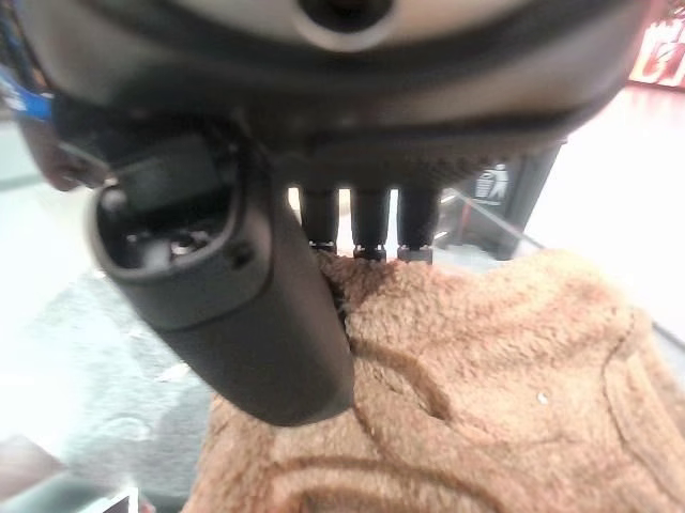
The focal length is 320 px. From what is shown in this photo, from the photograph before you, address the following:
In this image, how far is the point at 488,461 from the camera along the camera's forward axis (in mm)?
93

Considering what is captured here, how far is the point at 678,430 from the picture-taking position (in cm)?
10.2

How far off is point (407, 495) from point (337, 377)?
37 millimetres

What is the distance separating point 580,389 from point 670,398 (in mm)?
31

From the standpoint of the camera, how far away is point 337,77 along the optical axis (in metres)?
0.049

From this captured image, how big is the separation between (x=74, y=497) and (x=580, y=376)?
20.9cm

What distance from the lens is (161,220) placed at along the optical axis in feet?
0.187

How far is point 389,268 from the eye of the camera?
10.6cm

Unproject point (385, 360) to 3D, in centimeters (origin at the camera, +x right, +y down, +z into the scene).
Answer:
(1.3, 2.9, 10.0)

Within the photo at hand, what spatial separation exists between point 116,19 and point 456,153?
57mm

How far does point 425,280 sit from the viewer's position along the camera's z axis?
10.4 cm

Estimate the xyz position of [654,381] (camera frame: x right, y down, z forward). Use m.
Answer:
(0.104, 0.038, 0.107)

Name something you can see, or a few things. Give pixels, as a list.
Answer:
- cloth [482,386]

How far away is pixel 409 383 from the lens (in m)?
0.100

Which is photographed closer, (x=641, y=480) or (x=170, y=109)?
(x=170, y=109)

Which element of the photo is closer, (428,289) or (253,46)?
(253,46)

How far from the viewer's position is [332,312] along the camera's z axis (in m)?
0.089
